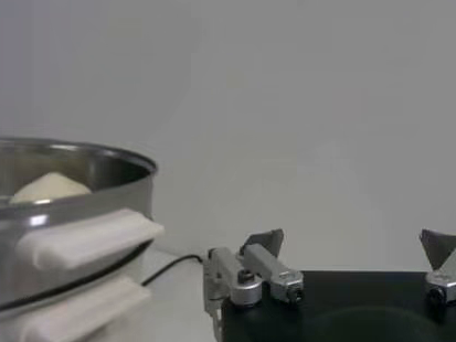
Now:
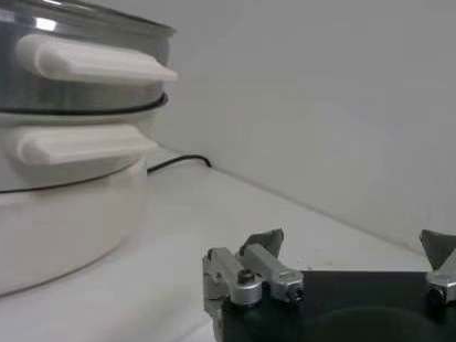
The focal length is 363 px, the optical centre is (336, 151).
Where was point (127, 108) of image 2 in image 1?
[119, 261]
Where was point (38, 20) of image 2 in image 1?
[32, 219]
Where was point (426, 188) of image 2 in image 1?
[413, 258]
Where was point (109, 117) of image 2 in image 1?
[103, 277]
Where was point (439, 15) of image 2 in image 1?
[397, 100]
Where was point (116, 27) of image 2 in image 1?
[102, 197]
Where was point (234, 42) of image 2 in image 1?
[212, 142]
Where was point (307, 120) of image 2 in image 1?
[291, 208]
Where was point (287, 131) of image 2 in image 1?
[273, 220]
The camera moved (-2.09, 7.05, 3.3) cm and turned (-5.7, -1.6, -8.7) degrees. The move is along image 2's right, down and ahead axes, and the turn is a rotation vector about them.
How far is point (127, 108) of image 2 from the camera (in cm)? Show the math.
Match in image 1: (119, 261)
Lens distortion: small
With the camera's turn undone = (119, 261) rotated by (5.7, 1.6, 8.7) degrees = (126, 190)
Shift in y = 190 - 108 = 82 px
Pixels from centre = 190 - 151 = 39 px
Depth = (focal length × move down - pixels from centre × move ahead) / shift = (363 × 7.05 - 39 × 3.3) / 82 = (2559.15 - 128.7) / 82 = 2430.45 / 82 = 29.6 cm
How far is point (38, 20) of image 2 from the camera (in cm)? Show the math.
Match in image 1: (32, 219)
Lens distortion: small
With the camera's turn undone = (32, 219) rotated by (5.7, 1.6, 8.7) degrees = (47, 137)
Shift in y = 137 - 20 = 117 px
Pixels from centre = 137 - 151 = -14 px
Depth = (focal length × move down - pixels from centre × move ahead) / shift = (363 × 7.05 - (-14) × 3.3) / 117 = (2559.15 - (-46.2)) / 117 = 2605.35 / 117 = 22.3 cm
